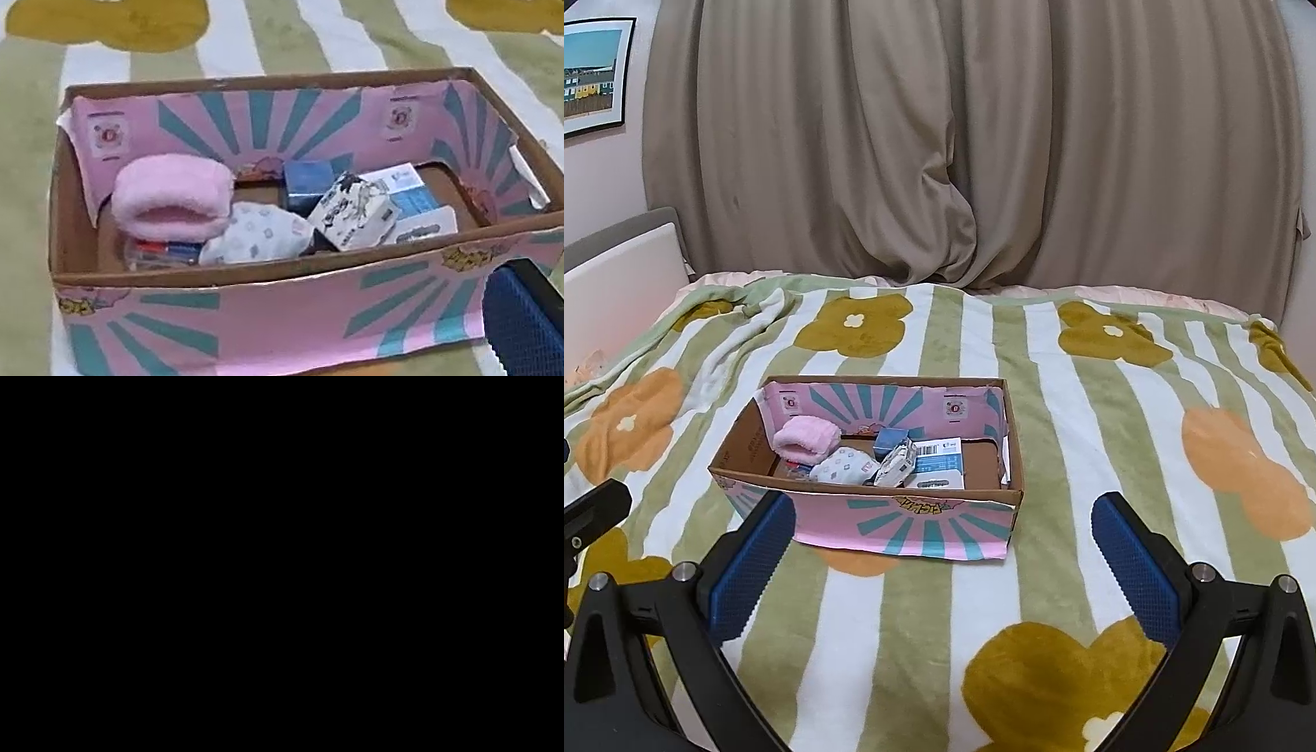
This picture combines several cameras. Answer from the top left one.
[INFO] the rolled pink cloth seen at (174, 198) width: 3 in
[INFO] the rolled pink cloth seen at (174, 198) z-depth: 16 in
[INFO] the small blue box seen at (309, 178) observed depth: 19 in
